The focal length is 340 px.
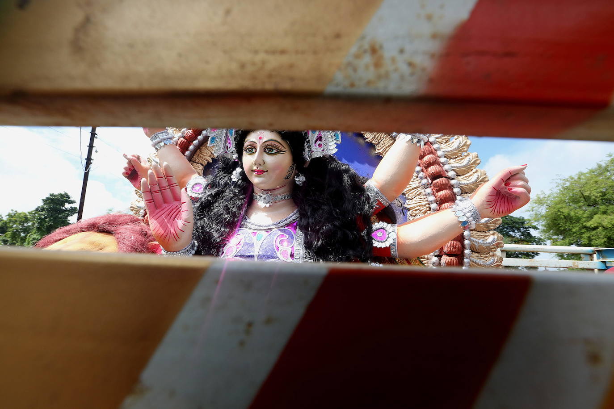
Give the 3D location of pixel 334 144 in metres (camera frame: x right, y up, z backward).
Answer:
(0.11, 0.25, -1.38)

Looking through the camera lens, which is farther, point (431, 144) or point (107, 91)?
point (431, 144)

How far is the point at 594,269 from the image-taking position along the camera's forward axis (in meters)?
2.64

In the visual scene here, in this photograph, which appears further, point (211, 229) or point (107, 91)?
point (211, 229)

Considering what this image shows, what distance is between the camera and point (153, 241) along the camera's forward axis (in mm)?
1440

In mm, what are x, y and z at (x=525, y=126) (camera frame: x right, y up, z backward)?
(154, 55, -238)

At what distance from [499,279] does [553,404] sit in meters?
0.09

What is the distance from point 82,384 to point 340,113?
27 cm

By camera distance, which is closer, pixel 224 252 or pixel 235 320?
pixel 235 320

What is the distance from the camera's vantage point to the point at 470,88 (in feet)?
0.72

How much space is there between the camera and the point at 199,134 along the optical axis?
66.6 inches

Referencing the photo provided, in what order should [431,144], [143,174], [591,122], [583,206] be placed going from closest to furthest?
[591,122], [143,174], [431,144], [583,206]

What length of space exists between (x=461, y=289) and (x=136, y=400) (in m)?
0.24

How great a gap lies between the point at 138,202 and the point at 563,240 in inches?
518

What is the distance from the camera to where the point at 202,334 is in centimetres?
24

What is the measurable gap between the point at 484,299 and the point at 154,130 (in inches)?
62.6

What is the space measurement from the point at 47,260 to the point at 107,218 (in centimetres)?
144

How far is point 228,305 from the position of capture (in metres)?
0.24

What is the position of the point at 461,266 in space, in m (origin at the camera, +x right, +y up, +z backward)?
(0.64, -0.25, -1.39)

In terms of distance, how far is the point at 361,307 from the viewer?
240mm

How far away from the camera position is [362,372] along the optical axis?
0.24 m

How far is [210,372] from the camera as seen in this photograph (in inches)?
9.4

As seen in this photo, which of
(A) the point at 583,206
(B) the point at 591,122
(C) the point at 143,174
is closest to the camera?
(B) the point at 591,122
